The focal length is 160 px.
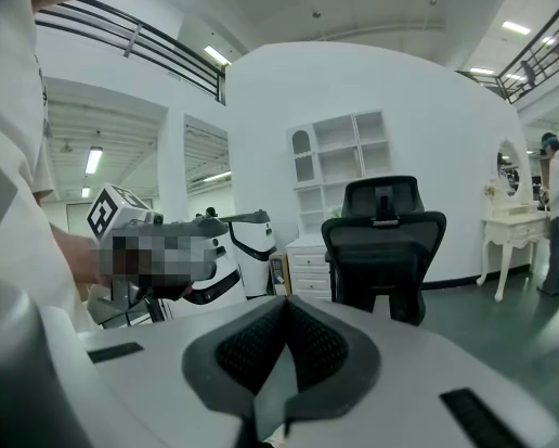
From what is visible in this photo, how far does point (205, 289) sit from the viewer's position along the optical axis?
95.4cm

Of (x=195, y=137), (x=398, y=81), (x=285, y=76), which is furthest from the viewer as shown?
(x=195, y=137)

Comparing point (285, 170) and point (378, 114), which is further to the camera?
point (285, 170)

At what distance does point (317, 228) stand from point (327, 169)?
62.8cm

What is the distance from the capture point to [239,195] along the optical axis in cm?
228.9

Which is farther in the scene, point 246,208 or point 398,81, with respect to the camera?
point 246,208

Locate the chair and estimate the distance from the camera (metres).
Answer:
(381,253), 0.610 metres

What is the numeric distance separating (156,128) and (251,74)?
67.92 inches

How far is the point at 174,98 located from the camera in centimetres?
143.9

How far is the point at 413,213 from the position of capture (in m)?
0.500

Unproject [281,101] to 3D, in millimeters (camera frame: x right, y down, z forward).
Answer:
(2, -1535, 1755)

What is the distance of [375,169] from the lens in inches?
55.38

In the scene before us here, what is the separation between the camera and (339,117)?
136.0 centimetres

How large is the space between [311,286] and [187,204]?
1538mm

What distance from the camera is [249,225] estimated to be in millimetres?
1612

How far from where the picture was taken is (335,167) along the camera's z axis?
158.5cm

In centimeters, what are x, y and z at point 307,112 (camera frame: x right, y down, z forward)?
(30.2, -127.2, 161.7)

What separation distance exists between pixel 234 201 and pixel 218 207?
3.165m
